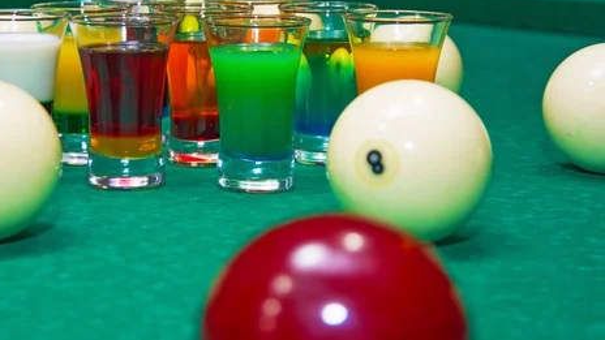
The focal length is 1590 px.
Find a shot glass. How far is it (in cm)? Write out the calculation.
Location: (256, 98)
Edges: (256, 16), (256, 192)
Size in the image = 192 - 16 = 176 px
Physical size: about 8.3 cm
Depth = focal length * physical size / size in the image = 1590 * 8.3 / 176 = 75.0 cm
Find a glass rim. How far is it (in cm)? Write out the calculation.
Location: (400, 16)
Edges: (344, 16), (451, 17)
Size in the image = sqrt((451 - 344)^2 + (17 - 16)^2) = 107 px
Physical size: about 5.3 cm
Depth = focal length * physical size / size in the image = 1590 * 5.3 / 107 = 78.8 cm
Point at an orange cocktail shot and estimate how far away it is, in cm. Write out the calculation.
Location: (73, 84)
Edges: (69, 164), (77, 1)
Size in the image = sqrt((77 - 69)^2 + (164 - 1)^2) = 163 px
Physical size: about 8.5 cm
Depth = focal length * physical size / size in the image = 1590 * 8.5 / 163 = 82.9 cm
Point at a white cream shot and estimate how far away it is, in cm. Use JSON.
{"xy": [18, 60], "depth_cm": 77.9}
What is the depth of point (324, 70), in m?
0.818
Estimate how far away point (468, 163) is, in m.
0.662
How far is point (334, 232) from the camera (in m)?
0.527
